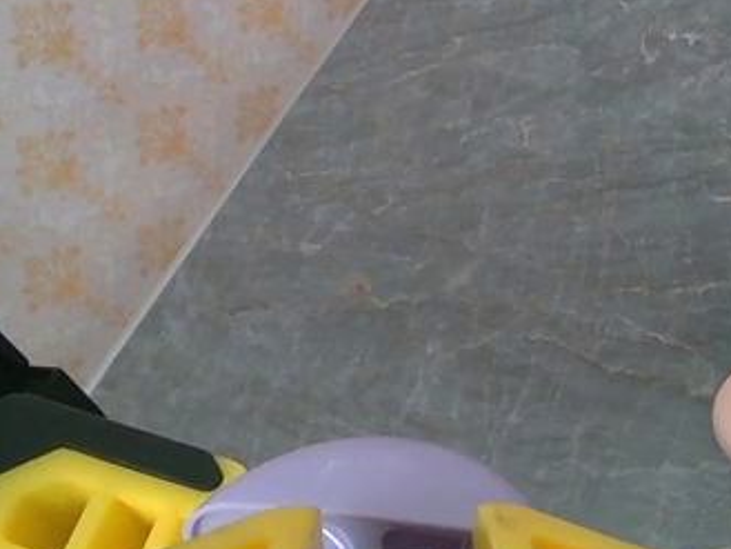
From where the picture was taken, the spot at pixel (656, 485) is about 37.5 cm away.
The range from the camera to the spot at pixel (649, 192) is 45.1 cm.
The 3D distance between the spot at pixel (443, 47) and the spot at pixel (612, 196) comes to 20.9 cm.
